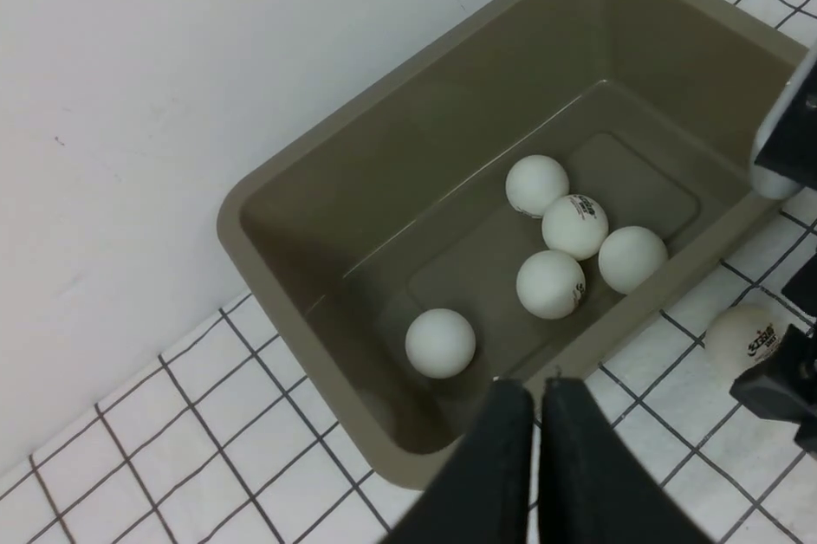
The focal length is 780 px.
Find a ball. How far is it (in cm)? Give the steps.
Position in the image: (551, 274)
Edges: (534, 315), (565, 253)
Size in the image = √((565 − 534)² + (315 − 253)²) = 69 px
Physical size ≈ 3.9 cm
Depth = focal length × physical size ÷ size in the image = 780 × 3.9 ÷ 69 = 44.1 cm
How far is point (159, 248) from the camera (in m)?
0.47
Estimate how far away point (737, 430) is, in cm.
40.5
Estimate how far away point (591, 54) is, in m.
0.54
